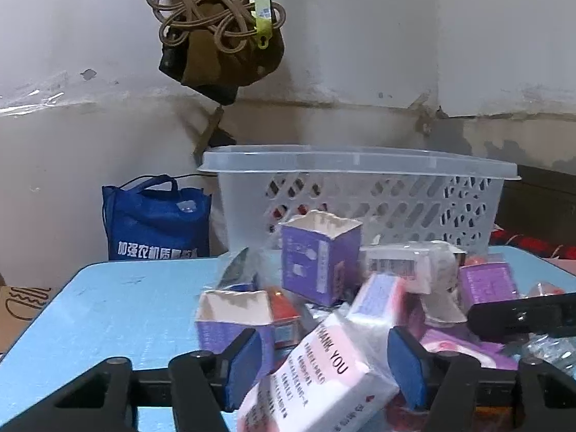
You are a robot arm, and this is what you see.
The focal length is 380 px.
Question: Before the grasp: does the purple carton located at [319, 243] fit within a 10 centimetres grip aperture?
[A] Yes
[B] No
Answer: A

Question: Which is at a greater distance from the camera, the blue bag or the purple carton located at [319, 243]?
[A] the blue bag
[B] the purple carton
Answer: A

